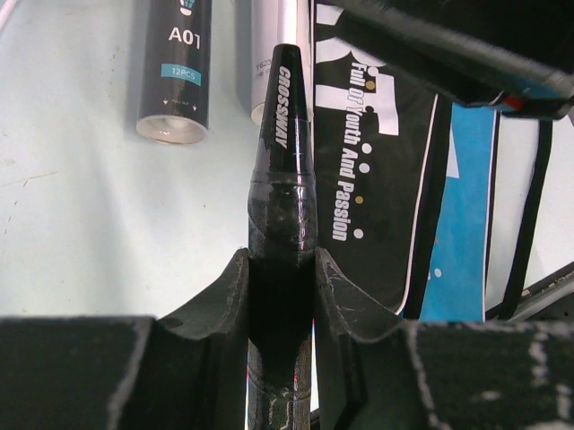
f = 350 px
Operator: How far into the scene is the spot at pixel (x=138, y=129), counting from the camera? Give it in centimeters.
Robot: about 33.0 cm
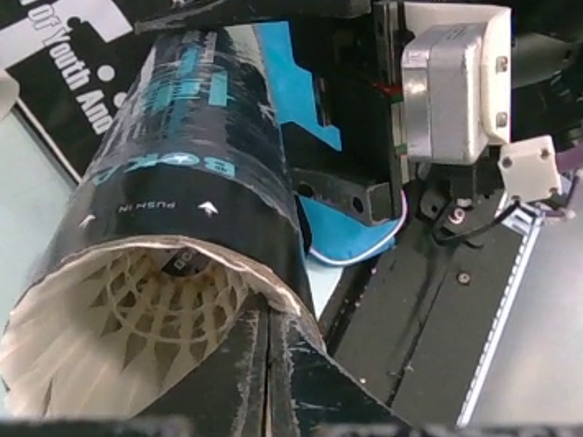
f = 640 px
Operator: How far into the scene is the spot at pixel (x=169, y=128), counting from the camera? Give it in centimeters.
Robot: about 16.7 cm
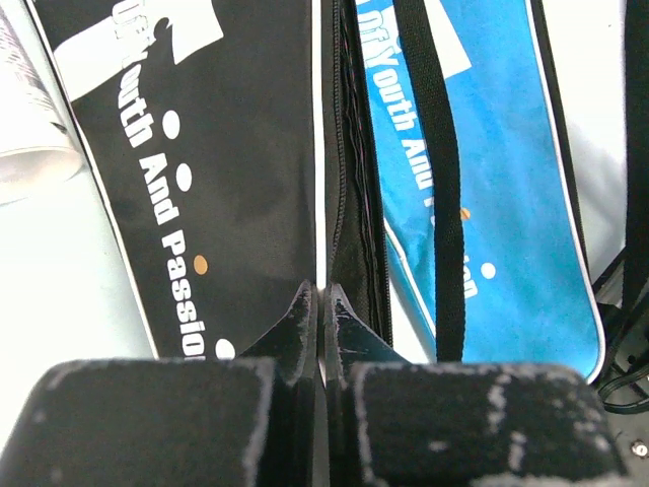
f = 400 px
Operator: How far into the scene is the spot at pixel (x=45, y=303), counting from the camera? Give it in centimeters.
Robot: about 23.3 cm
